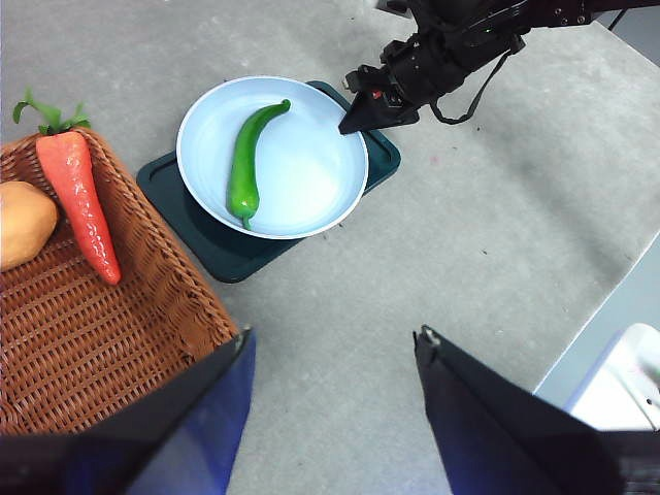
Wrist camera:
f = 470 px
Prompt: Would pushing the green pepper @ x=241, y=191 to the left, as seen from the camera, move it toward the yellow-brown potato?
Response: yes

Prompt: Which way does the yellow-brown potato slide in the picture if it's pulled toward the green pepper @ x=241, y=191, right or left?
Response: right

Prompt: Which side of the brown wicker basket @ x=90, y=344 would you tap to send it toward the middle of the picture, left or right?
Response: left

